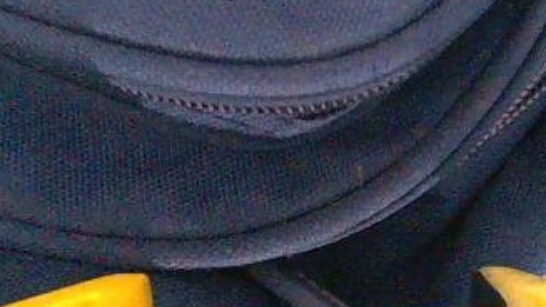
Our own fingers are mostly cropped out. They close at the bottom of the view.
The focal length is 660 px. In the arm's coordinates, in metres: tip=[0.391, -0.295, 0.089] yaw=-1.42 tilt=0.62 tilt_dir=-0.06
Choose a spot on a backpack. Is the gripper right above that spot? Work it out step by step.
Backpack: at (241, 22)
Spot straight below the gripper: (281, 272)
Error right in the image ≈ -0.008 m
Error up in the image ≈ 0.039 m
Image right, in the arm's axes = (cos(yaw), sin(yaw)) = (cos(-1.42), sin(-1.42)) = (0.150, -0.989)
Image up, in the arm's axes = (-sin(yaw), cos(yaw)) = (0.989, 0.150)
Move = error right * image right + error up * image up = -0.008 * (0.150, -0.989) + 0.039 * (0.989, 0.150) = (0.037, 0.014) m
Target = tip + move = (0.391, -0.295) + (0.037, 0.014) = (0.428, -0.281) m
Distance to move = sqrt(0.037^2 + 0.014^2) = 0.040 m
Lined up (within 0.02 m)? 0.040 >= 0.02, so no
